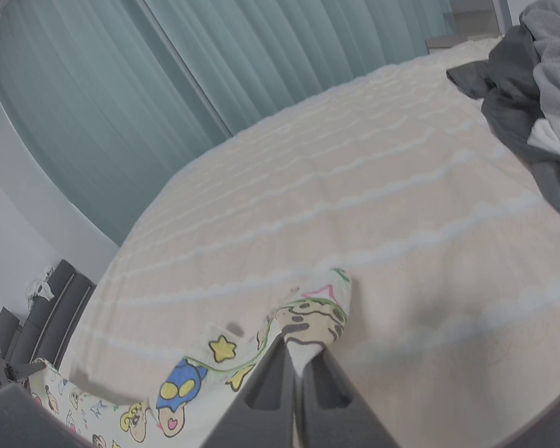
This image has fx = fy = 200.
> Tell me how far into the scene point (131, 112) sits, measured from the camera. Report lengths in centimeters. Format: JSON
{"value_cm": 103.4}
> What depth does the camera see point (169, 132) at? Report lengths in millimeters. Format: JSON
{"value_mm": 1141}
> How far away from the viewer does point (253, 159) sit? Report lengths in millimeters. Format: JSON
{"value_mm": 506}
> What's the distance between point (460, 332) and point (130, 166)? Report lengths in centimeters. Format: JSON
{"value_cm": 177.0}
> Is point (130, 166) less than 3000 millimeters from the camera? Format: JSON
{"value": true}
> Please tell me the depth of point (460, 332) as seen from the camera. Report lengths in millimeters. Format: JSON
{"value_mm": 87}
